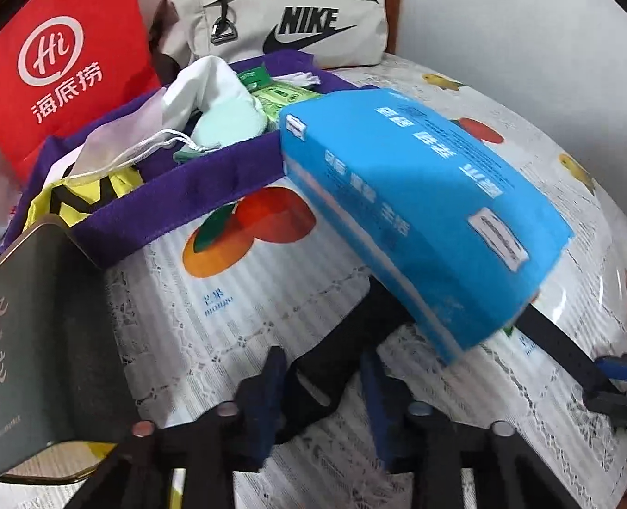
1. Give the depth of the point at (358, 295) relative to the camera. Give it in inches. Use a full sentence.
The estimated depth of the point at (358, 295) from the camera is 5.6 in.
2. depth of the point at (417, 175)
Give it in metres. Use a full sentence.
The point at (417, 175) is at a depth of 0.107 m.
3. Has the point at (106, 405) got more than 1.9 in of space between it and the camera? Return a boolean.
true
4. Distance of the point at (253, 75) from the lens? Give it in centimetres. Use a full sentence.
The z-distance from the camera to the point at (253, 75) is 24.1 cm.
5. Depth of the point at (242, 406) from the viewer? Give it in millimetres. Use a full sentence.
The point at (242, 406) sits 77 mm from the camera.
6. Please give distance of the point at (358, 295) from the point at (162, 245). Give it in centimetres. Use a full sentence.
The direct distance between the point at (358, 295) and the point at (162, 245) works out to 12.3 cm.
